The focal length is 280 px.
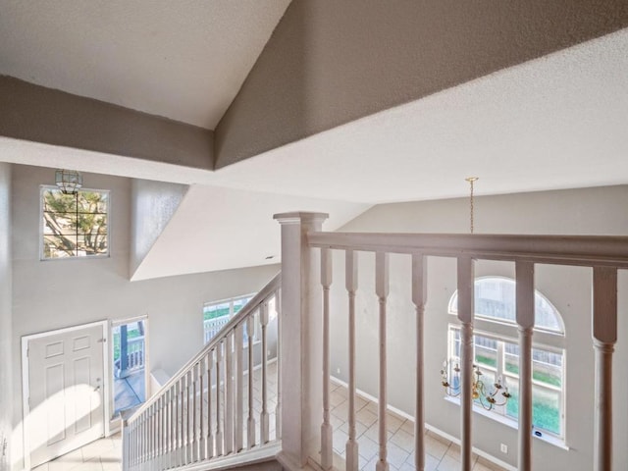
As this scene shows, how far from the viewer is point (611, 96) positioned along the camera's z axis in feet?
2.76

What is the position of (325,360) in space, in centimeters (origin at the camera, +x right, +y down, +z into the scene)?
(4, 46, 101)

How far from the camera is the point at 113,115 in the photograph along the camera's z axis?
51.9 inches

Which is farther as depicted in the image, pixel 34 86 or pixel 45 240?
pixel 45 240

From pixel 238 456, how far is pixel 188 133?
1672mm

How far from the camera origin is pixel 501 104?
34.7 inches

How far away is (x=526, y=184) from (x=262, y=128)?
2.70 meters

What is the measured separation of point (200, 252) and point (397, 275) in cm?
307

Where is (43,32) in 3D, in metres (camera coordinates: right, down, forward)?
(-0.98, -0.73, 1.00)

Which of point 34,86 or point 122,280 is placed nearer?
point 34,86

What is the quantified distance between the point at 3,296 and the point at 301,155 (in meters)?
3.71

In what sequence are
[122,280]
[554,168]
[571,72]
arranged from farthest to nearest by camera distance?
[122,280], [554,168], [571,72]

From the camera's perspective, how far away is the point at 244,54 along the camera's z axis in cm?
125

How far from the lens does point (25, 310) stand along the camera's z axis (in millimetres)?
3561

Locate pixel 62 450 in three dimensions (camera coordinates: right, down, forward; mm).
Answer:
(-3533, 3023, 3867)

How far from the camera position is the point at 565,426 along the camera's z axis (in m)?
3.13

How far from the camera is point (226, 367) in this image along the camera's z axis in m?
1.42

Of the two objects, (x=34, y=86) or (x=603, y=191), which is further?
(x=603, y=191)

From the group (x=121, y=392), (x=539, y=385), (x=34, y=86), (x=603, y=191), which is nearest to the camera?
(x=34, y=86)

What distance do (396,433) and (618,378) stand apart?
2.73 m

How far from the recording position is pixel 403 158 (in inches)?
62.7

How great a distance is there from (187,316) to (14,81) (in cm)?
472

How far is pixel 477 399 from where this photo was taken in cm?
337
